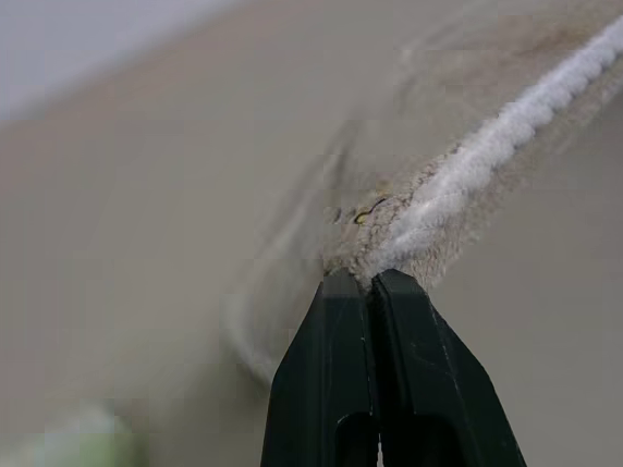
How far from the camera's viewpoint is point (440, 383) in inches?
2.41

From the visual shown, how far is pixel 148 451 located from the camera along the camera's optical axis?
0.695ft

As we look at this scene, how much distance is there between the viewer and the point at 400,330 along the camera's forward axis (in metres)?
0.069

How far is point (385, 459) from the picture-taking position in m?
0.069

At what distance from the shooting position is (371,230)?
9.6 cm

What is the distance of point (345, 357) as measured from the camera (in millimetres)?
65

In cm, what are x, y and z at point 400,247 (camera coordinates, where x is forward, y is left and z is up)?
(9.4, -2.0, -0.3)

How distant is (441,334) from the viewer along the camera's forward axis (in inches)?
2.72

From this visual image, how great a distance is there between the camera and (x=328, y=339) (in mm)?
69

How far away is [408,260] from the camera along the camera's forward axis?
0.096 metres

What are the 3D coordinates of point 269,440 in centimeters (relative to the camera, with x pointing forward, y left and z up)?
(5.8, 0.6, -2.8)
